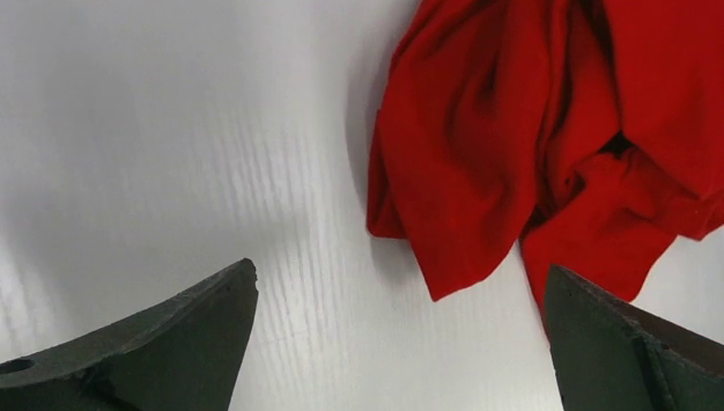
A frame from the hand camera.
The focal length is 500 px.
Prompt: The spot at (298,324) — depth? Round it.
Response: Looks like 22 centimeters.

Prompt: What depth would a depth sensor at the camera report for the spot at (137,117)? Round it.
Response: Close to 18 centimeters.

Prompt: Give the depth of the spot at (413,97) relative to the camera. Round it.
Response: I'd say 23 centimeters.

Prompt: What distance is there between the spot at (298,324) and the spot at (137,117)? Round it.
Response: Close to 10 centimeters.

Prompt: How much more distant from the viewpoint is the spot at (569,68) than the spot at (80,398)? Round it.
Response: by 15 centimeters

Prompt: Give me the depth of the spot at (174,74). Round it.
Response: Close to 19 centimeters.

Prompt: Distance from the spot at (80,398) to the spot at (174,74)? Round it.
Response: Roughly 14 centimeters in a straight line.

